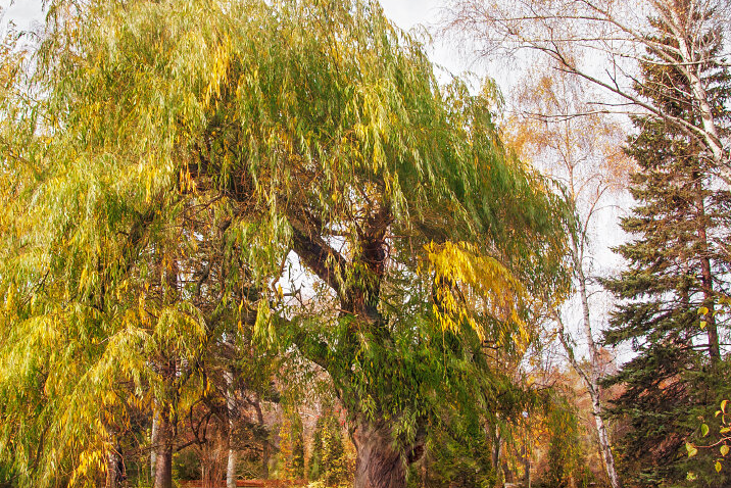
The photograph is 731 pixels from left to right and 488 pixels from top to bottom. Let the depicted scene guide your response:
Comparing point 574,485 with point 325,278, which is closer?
point 325,278

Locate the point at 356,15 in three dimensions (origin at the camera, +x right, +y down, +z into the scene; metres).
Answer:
(-0.09, -2.11, 6.30)

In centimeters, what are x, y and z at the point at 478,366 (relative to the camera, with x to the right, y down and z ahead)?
(110, 120, 663)

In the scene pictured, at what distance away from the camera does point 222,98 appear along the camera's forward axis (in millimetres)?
5638

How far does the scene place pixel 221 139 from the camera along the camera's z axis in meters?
5.80

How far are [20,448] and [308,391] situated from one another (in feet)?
9.93

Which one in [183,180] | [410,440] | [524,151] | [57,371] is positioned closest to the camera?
[57,371]

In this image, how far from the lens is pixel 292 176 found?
5.71 metres

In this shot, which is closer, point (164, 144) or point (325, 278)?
point (164, 144)

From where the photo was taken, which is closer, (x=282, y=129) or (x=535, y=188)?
(x=282, y=129)

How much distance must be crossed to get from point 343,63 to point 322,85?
0.28m

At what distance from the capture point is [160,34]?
227 inches

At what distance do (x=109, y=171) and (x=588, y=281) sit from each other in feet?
30.9

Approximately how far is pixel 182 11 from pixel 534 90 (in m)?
5.70

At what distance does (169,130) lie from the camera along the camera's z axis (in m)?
5.15

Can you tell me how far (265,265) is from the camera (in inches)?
211

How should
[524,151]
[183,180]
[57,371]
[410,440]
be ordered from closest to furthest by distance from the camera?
[57,371] → [183,180] → [410,440] → [524,151]

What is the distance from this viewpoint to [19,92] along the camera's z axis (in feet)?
18.5

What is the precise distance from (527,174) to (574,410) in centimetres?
287

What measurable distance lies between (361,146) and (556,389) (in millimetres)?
3986

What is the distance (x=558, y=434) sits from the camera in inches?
299

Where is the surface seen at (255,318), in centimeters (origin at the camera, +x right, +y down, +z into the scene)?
(-102, 69, 617)

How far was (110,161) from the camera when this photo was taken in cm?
502
